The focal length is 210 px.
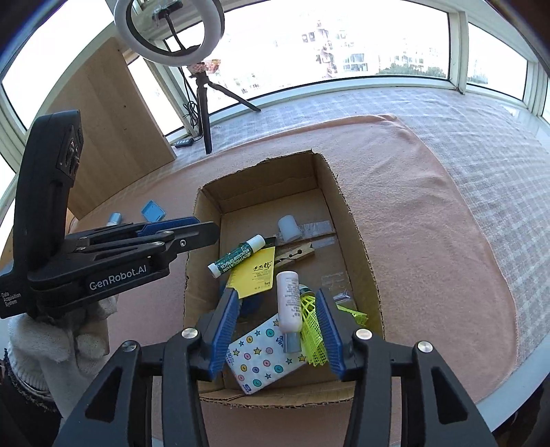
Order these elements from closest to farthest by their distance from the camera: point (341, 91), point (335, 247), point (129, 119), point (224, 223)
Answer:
point (335, 247) → point (224, 223) → point (129, 119) → point (341, 91)

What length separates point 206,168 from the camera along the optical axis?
15.97 inches

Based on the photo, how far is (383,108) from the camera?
37.9cm

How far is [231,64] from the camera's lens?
16.63 inches

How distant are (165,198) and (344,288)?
382mm

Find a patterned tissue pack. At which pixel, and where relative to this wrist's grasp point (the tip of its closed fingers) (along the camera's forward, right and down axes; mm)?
(265, 358), offset (38, -11, 69)

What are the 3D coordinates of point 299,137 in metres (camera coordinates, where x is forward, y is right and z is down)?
(0.374, 0.046, -0.195)

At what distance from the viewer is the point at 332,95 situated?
0.46m

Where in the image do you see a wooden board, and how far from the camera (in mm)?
[117, 131], 383 mm

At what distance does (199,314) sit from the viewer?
20.1 cm

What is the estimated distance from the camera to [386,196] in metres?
0.26

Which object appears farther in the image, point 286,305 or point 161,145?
point 161,145

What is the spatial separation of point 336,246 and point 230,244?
13.7 cm

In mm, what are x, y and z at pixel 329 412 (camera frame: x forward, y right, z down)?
(153, 53, 172)

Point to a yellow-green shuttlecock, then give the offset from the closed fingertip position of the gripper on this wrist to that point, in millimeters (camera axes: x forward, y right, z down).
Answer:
[311,330], offset (35, 29, 40)

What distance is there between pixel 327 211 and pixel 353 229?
0.273 feet

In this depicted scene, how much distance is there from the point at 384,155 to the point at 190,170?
38.6 cm

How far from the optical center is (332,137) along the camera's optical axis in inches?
13.79

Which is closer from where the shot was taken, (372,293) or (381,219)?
(372,293)

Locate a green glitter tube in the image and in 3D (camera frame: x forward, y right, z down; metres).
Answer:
[237,256], at (0.232, -0.042, 0.020)

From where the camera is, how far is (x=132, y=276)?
8.4 centimetres

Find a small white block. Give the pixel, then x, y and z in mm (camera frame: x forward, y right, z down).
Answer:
(289, 229), at (251, 16, -11)

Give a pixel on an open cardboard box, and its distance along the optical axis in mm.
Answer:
[261, 165], 258 mm
